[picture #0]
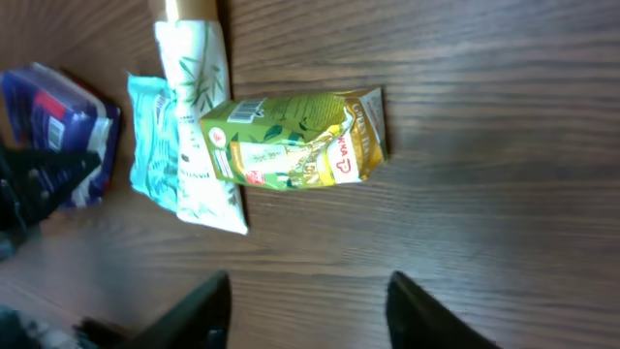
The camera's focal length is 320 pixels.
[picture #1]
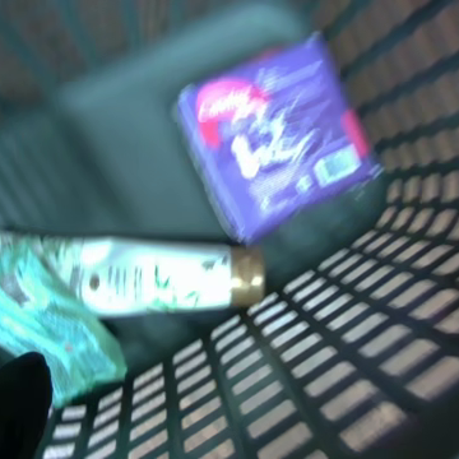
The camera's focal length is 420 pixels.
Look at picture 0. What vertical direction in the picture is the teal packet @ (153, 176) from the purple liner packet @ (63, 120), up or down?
Down
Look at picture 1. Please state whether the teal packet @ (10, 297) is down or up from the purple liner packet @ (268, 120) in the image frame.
Down
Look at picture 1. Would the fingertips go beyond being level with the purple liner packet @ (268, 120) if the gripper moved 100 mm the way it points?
No
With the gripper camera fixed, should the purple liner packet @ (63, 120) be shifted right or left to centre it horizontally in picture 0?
Right
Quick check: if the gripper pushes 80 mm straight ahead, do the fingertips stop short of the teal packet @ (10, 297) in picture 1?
Yes
